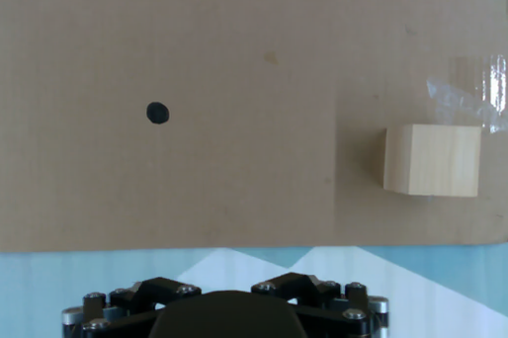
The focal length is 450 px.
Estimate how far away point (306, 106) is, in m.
0.438
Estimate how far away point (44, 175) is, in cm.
43.7
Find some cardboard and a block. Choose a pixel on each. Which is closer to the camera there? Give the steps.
Cardboard: at (286, 66), depth ≈ 43.7 cm
Block: at (433, 151), depth ≈ 38.0 cm
Depths: 38.0 < 43.7
Answer: block
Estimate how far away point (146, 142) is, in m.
0.437
